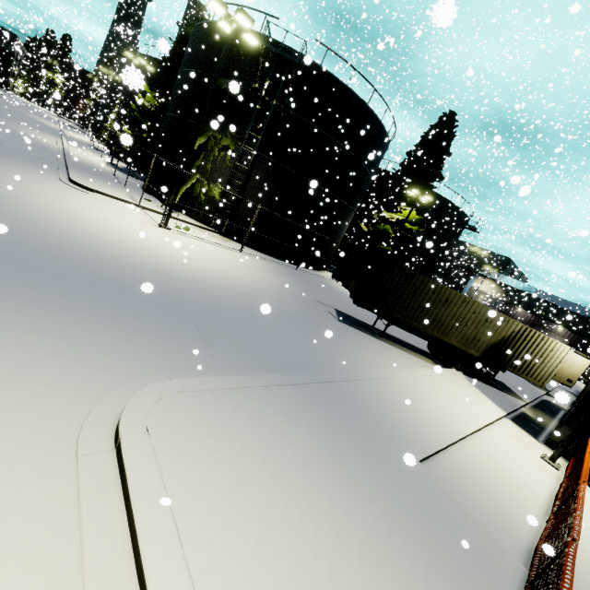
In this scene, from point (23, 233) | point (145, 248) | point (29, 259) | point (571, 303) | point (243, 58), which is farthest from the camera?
point (571, 303)

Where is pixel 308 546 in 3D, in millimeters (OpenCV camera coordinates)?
(161, 3017, 3543)

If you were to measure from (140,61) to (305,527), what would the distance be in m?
37.6

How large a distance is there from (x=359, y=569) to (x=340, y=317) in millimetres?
10997

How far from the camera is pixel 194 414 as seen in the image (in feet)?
15.1

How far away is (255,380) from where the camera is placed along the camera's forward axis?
6.13 metres

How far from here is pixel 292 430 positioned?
527 centimetres

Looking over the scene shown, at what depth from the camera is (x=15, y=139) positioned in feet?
65.0

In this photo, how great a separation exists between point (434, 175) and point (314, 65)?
1586cm

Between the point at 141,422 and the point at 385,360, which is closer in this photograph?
the point at 141,422

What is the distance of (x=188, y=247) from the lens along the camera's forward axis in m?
14.5

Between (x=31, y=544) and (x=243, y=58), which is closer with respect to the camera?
(x=31, y=544)

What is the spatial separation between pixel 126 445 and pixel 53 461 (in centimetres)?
75

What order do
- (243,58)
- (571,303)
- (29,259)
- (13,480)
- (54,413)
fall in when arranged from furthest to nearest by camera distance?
(571,303), (243,58), (29,259), (54,413), (13,480)

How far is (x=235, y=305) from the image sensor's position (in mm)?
10305

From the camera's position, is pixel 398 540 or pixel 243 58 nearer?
pixel 398 540

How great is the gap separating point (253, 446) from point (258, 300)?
7.78 meters

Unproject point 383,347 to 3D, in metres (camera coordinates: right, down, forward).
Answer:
(4.13, 2.44, 13.84)

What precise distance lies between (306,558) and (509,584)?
3.40 m

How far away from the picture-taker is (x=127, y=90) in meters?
36.4

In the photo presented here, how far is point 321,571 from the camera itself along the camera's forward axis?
11.0ft

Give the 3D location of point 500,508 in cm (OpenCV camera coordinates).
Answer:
(432, 450, 622)

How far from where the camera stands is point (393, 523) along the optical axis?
4406mm
